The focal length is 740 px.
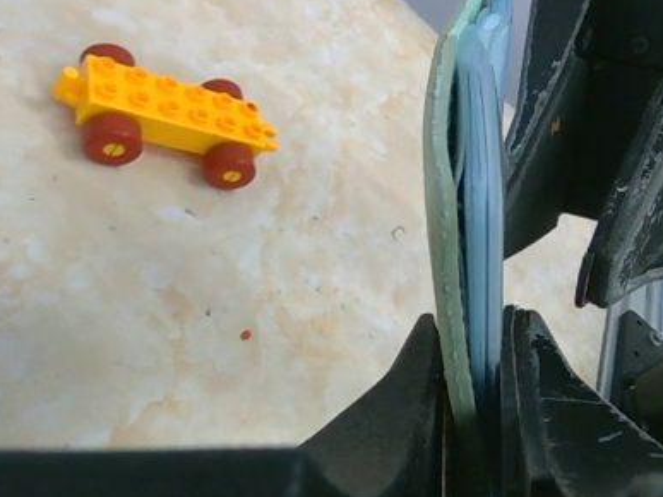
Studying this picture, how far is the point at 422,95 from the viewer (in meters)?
0.625

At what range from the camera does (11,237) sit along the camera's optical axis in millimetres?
358

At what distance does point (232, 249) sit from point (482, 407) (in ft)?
1.058

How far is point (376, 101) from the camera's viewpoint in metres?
0.579

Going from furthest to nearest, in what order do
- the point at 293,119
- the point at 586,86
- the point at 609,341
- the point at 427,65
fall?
the point at 427,65
the point at 609,341
the point at 293,119
the point at 586,86

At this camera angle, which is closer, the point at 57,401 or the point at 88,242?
the point at 57,401

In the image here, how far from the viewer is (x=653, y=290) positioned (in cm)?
67.6

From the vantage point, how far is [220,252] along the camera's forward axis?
41.6 centimetres

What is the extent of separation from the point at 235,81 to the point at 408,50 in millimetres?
210

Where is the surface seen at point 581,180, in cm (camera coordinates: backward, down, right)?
(-22.8, -2.2, 8.0)

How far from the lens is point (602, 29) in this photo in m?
0.214

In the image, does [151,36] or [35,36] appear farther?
[151,36]

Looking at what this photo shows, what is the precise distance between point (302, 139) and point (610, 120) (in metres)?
0.306

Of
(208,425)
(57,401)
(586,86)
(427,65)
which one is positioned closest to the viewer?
(586,86)

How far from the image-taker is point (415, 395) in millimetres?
100

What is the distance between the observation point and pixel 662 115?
169 mm

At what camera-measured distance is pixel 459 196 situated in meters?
0.110

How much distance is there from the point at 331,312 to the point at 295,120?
0.144 metres

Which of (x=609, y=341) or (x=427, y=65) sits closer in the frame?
(x=609, y=341)

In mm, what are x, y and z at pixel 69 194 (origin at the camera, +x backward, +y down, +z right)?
(-385, -26, -122)

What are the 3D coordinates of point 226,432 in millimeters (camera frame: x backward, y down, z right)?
(-362, 85, -46)

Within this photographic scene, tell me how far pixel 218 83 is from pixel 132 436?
0.206 m

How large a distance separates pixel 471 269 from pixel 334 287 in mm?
342
